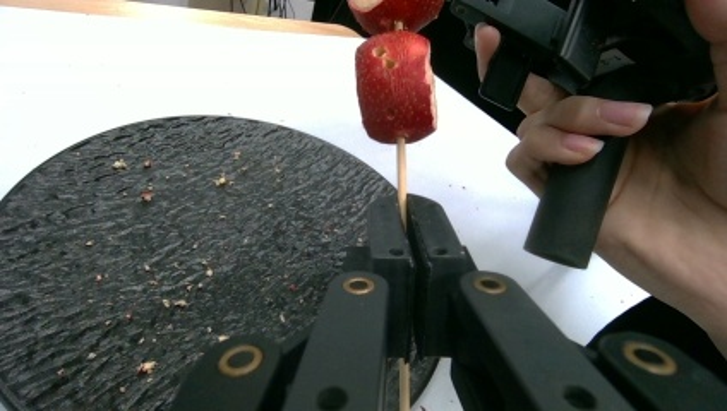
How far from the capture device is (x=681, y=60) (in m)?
0.132

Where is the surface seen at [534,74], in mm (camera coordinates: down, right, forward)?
(-59, 76, 165)

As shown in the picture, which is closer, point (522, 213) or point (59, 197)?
point (59, 197)

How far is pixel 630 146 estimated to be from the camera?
150 mm

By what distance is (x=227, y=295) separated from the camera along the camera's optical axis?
172 mm

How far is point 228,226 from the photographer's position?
200mm

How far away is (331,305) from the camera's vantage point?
6.5cm

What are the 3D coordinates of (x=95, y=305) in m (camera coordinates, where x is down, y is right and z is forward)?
(0.039, -0.104, 0.143)

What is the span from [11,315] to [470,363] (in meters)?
0.151

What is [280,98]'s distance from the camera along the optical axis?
0.338m

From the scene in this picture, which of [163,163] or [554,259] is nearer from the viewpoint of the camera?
[554,259]

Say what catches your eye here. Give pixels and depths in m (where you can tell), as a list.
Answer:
- slate plate (170, 257): 0.175 m
- bare stick (400, 175)

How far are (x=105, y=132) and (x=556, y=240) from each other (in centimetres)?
22.5

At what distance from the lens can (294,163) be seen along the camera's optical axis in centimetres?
25.1

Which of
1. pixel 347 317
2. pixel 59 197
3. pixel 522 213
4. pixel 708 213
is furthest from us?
pixel 522 213

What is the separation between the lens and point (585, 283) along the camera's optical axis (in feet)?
0.970

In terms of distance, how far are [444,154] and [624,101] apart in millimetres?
232
